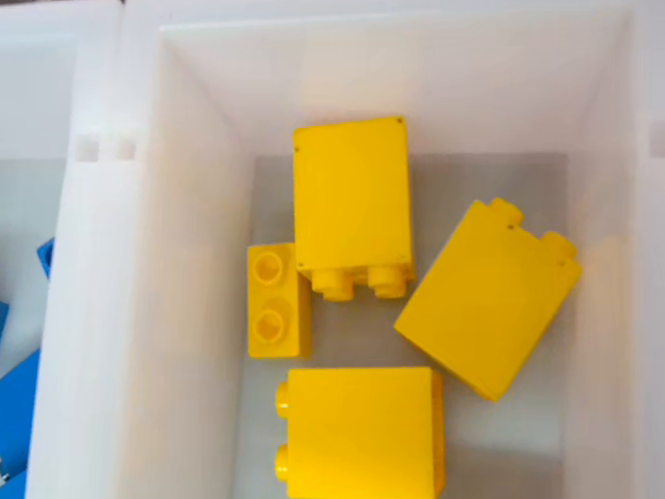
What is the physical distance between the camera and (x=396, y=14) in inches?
5.55

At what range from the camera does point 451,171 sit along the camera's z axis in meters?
0.211

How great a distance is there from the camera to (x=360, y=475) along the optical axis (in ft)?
0.546

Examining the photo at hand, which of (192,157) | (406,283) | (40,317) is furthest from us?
(40,317)

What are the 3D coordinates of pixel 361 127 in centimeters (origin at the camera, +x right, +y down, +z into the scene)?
(0.8, -3.1, 18.6)

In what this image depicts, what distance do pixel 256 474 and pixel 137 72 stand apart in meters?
0.118

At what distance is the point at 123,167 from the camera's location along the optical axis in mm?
147

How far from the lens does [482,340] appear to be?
169 mm

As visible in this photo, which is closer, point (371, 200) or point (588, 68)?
point (588, 68)

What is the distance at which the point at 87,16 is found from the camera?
0.157m

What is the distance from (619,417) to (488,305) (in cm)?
4.8

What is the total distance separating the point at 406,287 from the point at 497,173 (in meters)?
0.047

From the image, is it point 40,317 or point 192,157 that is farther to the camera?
point 40,317

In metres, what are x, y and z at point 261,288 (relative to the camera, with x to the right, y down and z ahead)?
(-0.021, 0.011, 0.195)

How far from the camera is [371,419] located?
168mm

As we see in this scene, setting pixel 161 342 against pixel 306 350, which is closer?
pixel 161 342

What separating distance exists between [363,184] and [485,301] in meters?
0.044

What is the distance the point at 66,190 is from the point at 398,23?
0.081 m

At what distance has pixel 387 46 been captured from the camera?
0.151 m

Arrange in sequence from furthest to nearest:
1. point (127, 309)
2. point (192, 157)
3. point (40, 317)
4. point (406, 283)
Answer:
point (40, 317), point (406, 283), point (192, 157), point (127, 309)

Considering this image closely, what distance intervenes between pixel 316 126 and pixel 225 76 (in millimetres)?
35

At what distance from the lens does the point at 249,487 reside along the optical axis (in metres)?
0.203

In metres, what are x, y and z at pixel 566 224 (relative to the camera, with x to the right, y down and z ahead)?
(0.069, -0.006, 0.200)
